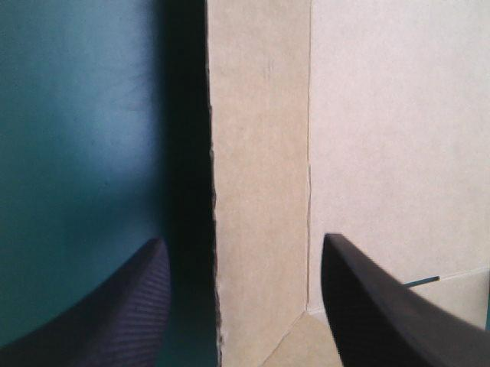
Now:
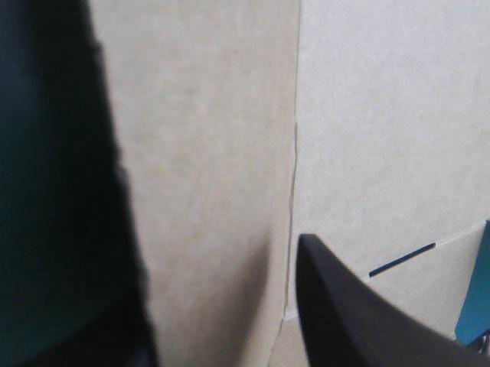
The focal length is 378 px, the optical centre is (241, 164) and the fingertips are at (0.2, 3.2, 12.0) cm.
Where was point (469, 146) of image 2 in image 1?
[459, 197]
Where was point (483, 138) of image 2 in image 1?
[471, 192]
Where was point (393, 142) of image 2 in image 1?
[386, 186]
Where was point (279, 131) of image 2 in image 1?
[294, 164]
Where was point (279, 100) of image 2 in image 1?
[294, 146]
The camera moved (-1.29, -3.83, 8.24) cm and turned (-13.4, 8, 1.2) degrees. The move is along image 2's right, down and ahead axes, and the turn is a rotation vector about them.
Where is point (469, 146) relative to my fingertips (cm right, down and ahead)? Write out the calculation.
Same point in image 1: (459, 197)
Lens distortion: small
Without the rotation = (459, 197) rotated by (13.4, -8, -1.2) degrees = (394, 105)
Shift in x = 394 - 469 = -75 px
Pixels from centre = 394 - 241 = 153 px
Depth = (focal length * move right - pixels from centre * move ahead) / shift = (378 * (-1.29) - 153 * 8.24) / (-75) = (-487.62 - 1260.72) / (-75) = -1748.34 / (-75) = 23.3 cm
Right of the camera: about 13.9 cm
Down from the camera: about -1.1 cm
Offset = (right, down, depth) - fingertips = (13.9, -1.1, 23.3) - (0.2, 3.2, 12.0) = (13.7, -4.3, 11.3) cm
Between the fingers? no
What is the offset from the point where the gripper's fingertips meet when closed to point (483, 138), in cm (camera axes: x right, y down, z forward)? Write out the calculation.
Same point in image 1: (471, 192)
Lens distortion: small
Without the rotation = (471, 192) rotated by (13.4, -8, -1.2) degrees = (405, 100)
Shift in x = 405 - 483 = -78 px
Pixels from centre = 405 - 241 = 164 px
Depth = (focal length * move right - pixels from centre * move ahead) / shift = (378 * (-1.29) - 164 * 8.24) / (-78) = (-487.62 - 1351.36) / (-78) = -1838.98 / (-78) = 23.6 cm
Right of the camera: about 14.9 cm
Down from the camera: about -1.6 cm
Offset = (right, down, depth) - fingertips = (14.9, -1.6, 23.6) - (0.2, 3.2, 12.0) = (14.7, -4.8, 11.6) cm
Between the fingers? no
